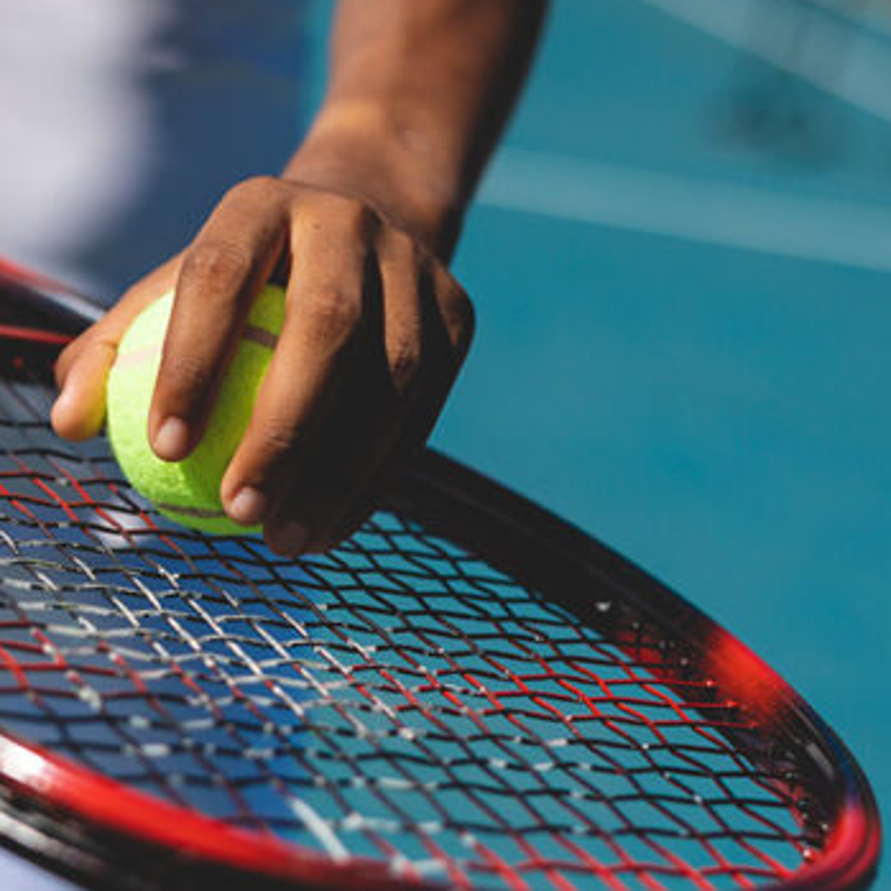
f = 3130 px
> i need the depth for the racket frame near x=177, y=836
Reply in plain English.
The camera is separated from the racket frame near x=177, y=836 by 27.5 inches.
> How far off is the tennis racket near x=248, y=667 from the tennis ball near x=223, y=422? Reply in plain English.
The Euclidean distance from the tennis ball near x=223, y=422 to the tennis racket near x=248, y=667 measures 3.7 inches.
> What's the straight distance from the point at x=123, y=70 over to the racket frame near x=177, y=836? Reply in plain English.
The distance of the point at x=123, y=70 from the racket frame near x=177, y=836 is about 14.4 inches.
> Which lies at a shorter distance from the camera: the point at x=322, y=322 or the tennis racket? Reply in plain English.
Comparing how far the point at x=322, y=322 and the tennis racket are from the camera, the nearer is the point at x=322, y=322.
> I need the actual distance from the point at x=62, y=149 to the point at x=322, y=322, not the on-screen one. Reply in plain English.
A straight line from the point at x=62, y=149 to the point at x=322, y=322 would be 10.1 inches long.
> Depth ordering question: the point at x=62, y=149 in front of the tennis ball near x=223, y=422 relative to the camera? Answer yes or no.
no
